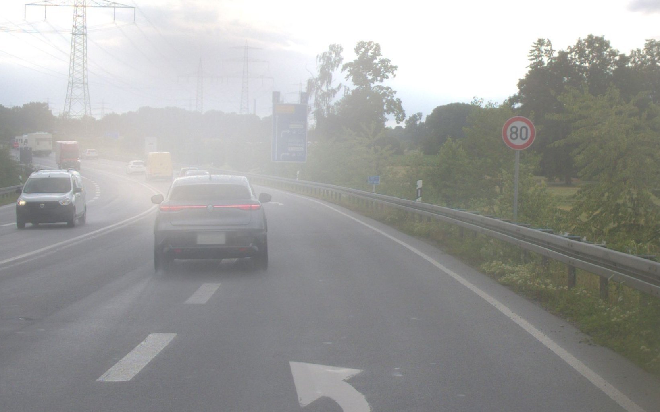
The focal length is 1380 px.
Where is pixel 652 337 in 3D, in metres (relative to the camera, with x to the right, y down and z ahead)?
(2.80, 1.14, 12.01)

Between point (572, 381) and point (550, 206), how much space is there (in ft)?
139

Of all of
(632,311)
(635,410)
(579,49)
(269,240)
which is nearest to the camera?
(635,410)

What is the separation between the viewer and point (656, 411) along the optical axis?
870 cm

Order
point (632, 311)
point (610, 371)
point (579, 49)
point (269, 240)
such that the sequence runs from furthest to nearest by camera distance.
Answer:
point (579, 49) → point (269, 240) → point (632, 311) → point (610, 371)

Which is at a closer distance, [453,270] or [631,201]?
[453,270]

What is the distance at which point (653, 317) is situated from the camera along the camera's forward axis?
12897mm

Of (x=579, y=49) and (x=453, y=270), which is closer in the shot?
(x=453, y=270)

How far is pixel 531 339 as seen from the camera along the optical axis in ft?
41.5

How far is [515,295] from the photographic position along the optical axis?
17.0 m

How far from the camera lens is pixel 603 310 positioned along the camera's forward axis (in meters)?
14.6

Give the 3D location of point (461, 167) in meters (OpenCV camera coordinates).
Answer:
(6.96, -2.02, 73.10)

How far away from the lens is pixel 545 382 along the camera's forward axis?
9985 millimetres

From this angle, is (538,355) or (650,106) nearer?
(538,355)

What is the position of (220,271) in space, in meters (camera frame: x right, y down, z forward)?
(-1.67, 0.99, 21.12)

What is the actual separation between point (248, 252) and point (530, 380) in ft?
33.9

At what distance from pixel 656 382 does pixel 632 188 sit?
34063mm

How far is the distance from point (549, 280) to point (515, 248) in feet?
15.4

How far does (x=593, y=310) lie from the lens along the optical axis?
1469cm

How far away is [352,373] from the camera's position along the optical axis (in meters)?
10.4

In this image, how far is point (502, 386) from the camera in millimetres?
9899

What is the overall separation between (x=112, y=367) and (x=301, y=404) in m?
2.27

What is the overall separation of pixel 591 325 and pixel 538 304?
214cm
